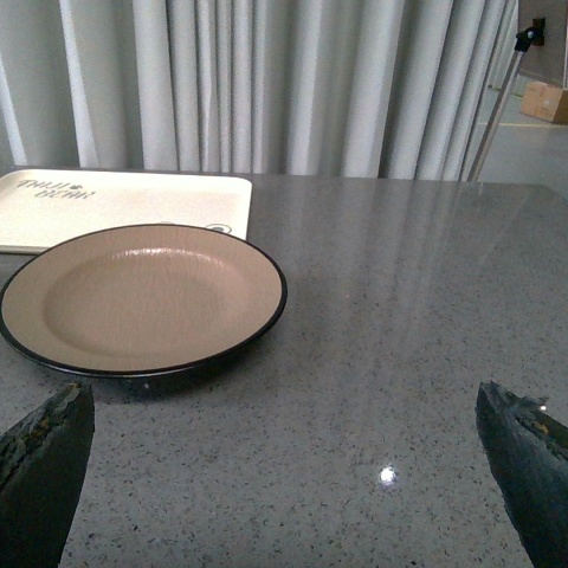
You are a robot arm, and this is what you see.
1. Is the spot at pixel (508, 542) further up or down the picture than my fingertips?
Down
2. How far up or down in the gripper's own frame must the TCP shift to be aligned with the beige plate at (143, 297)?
Down 13.8cm
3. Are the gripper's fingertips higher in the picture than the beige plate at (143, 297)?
No
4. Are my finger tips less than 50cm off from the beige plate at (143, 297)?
Yes
